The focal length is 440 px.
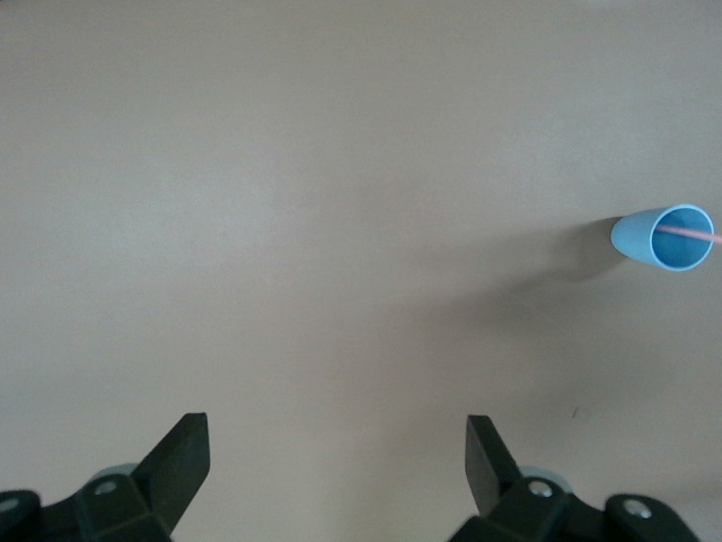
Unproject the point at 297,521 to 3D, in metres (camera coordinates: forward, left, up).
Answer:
(0.663, 0.103, -0.374)

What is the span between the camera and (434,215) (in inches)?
24.18

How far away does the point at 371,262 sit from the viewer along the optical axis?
62.0cm

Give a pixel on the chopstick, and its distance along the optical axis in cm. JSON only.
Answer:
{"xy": [686, 230], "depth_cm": 54.4}

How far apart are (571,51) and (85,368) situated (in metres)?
0.82

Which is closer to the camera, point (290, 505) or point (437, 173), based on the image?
point (437, 173)

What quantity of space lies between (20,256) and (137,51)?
1.084ft

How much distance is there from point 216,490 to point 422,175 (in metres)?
0.56

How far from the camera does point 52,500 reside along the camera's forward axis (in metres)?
0.66

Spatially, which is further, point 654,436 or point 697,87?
point 654,436

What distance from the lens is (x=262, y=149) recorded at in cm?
60.1

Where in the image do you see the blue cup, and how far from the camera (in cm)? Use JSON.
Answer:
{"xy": [665, 237], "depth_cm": 58.4}

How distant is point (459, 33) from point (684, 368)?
58.3cm

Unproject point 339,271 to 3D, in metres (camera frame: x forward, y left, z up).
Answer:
(0.621, 0.036, 0.006)

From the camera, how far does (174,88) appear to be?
0.59 meters

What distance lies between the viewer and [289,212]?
61.1cm

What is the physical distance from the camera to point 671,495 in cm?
66.6

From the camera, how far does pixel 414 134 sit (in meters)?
0.60
